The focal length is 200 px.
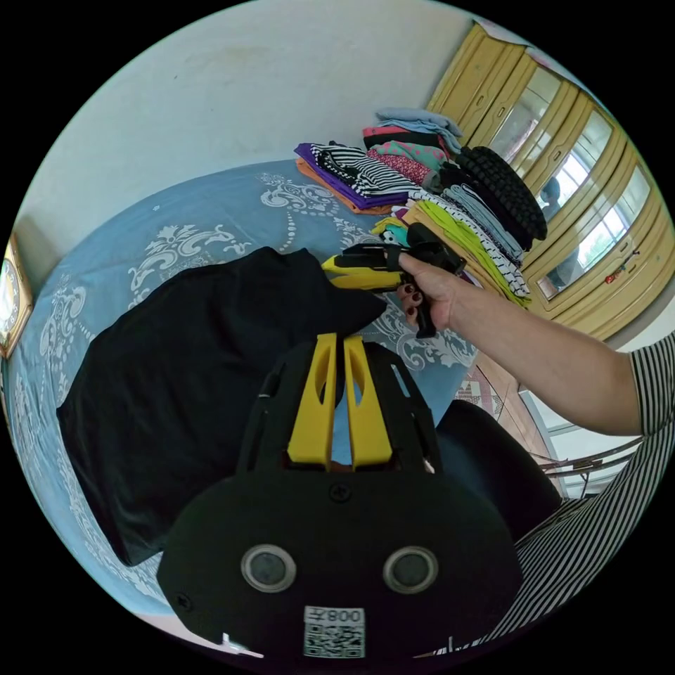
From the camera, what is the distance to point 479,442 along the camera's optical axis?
0.358m

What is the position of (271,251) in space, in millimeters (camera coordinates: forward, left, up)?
(447, 171, 230)

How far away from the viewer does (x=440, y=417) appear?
417 mm

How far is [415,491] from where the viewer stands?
1.82 inches

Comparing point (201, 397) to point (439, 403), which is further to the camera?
point (439, 403)

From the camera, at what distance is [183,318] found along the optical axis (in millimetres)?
340

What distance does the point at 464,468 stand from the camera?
34.6 cm

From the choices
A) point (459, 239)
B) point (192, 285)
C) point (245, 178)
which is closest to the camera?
point (192, 285)

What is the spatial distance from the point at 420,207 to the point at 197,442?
0.825m

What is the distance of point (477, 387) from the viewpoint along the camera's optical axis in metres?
1.343

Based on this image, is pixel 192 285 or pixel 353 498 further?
pixel 192 285

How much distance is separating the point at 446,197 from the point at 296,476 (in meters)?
1.241

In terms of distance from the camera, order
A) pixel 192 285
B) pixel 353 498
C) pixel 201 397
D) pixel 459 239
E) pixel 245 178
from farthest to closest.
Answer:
pixel 245 178, pixel 459 239, pixel 192 285, pixel 201 397, pixel 353 498

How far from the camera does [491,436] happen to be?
0.354 meters

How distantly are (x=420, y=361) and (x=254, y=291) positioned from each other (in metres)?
0.418

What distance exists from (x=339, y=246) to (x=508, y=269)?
1.781ft

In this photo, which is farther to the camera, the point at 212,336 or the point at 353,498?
the point at 212,336

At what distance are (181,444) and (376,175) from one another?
3.430 ft

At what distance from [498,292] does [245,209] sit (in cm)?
86.6

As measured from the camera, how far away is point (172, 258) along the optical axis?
40.3cm

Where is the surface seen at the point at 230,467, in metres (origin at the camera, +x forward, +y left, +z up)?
(0.268, 0.186, -0.211)

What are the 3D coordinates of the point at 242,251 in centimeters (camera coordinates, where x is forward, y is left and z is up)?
(47.5, 26.9, 25.5)

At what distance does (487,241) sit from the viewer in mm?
477
